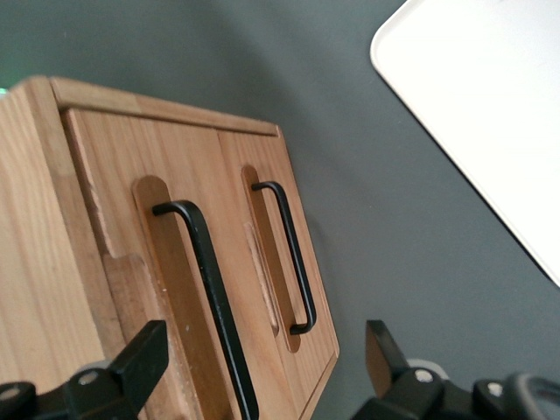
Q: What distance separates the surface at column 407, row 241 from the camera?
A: 430 millimetres.
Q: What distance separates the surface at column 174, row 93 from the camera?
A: 529 millimetres.
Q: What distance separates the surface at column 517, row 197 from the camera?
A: 373 millimetres.
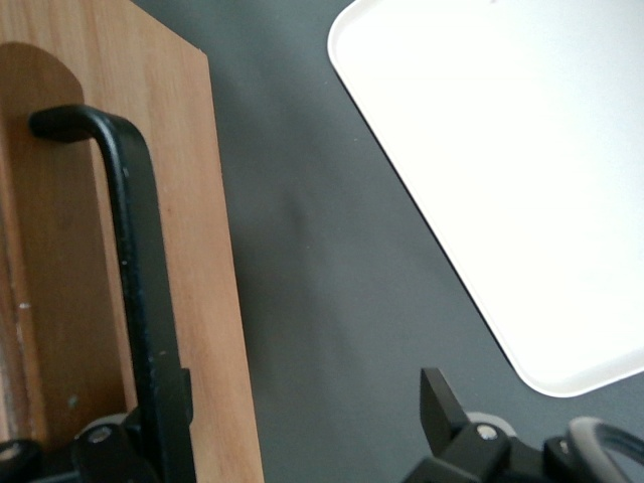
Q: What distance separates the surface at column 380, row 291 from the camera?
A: 363 millimetres.
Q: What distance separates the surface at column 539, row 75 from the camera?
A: 309 millimetres.
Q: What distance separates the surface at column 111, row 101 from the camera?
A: 162 millimetres.
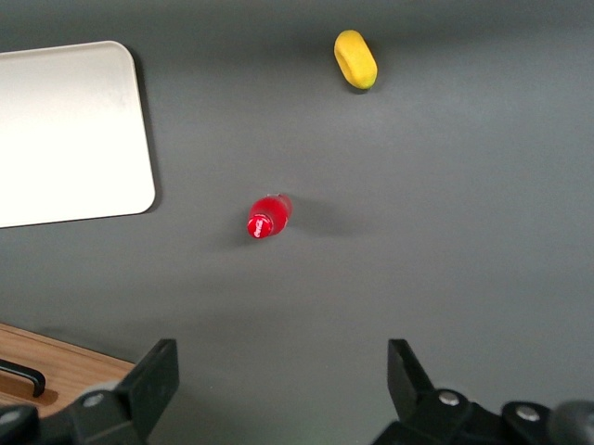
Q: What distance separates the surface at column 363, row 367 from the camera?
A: 634 millimetres.
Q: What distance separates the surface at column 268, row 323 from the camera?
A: 621 millimetres.
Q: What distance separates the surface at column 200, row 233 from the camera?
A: 596 millimetres.
